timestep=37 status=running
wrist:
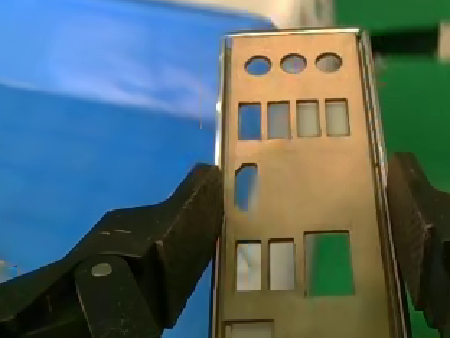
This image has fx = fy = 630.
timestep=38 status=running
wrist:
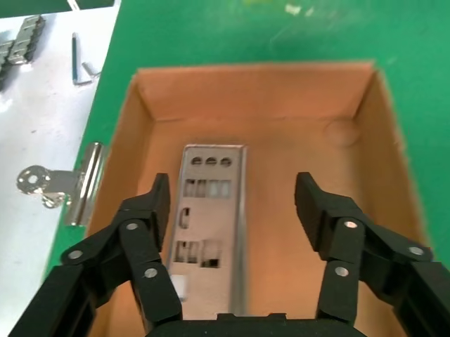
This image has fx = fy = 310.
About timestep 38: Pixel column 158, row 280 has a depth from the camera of 0.087 metres.
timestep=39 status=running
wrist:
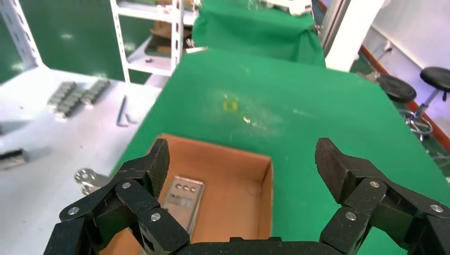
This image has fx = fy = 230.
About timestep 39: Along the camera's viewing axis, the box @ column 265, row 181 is 0.349 metres out.
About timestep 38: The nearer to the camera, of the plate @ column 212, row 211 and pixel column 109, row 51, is the plate @ column 212, row 211.
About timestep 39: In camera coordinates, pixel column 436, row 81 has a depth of 1.545 metres.
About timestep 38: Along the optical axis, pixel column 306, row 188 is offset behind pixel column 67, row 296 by 0.065 metres.
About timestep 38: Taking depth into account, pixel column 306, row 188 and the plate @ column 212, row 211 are 0.083 metres apart.
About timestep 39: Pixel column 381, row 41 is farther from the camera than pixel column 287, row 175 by 2.343 metres.
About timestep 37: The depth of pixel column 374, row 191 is 0.169 metres.
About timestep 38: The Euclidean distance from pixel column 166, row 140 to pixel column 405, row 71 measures 0.220 metres.
